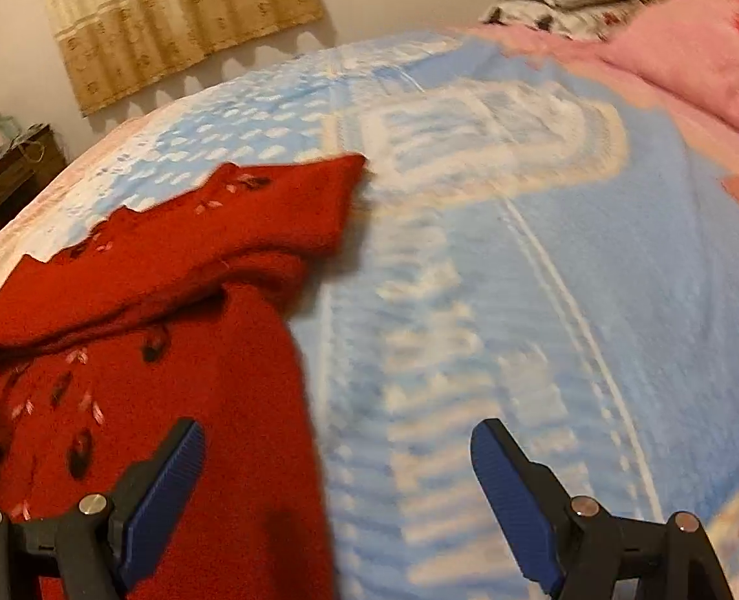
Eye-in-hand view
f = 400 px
Q: Is the spot at (460, 191) or the spot at (556, 258) the nearer one?
A: the spot at (556, 258)
Q: Range to the spot at (264, 586)? [m] Roughly is fine.
A: 0.11 meters
Q: Is it the case that the spot at (326, 582) lies farther from the camera than the spot at (214, 287)? Answer yes or no.
A: no
Q: Quick one: depth of the spot at (273, 545)? [m] Roughly is fine.
A: 0.12 meters
Q: How far is the spot at (639, 419) from where the picture was taken? [m] Roughly is fine.
A: 0.13 meters
Q: what's the real distance the spot at (460, 191) to the spot at (556, 258)
[m] Roughly is fine.
A: 0.10 meters
